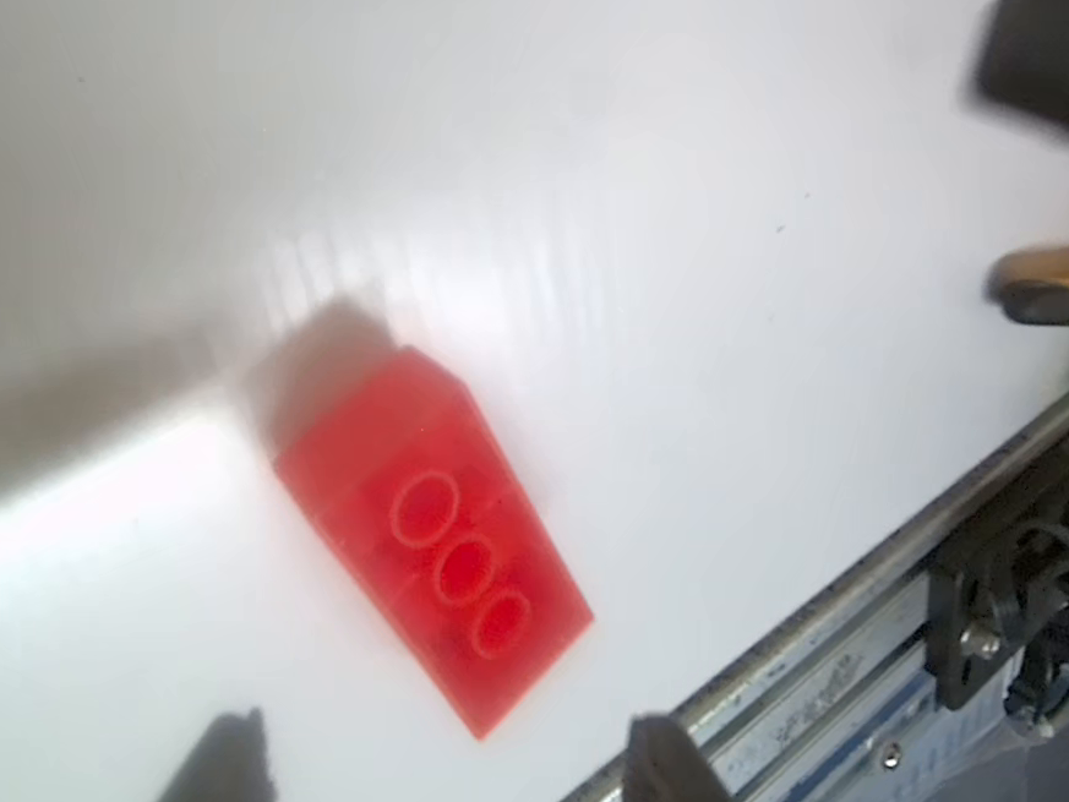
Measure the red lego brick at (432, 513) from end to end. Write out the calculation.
True size ≈ 6.1 cm
Edges: (345, 400), (549, 665)
Size in the image = √((549 − 345)² + (665 − 400)²) = 334 px
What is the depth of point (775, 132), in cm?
18.7
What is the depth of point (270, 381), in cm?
13.9
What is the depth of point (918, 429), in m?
0.255
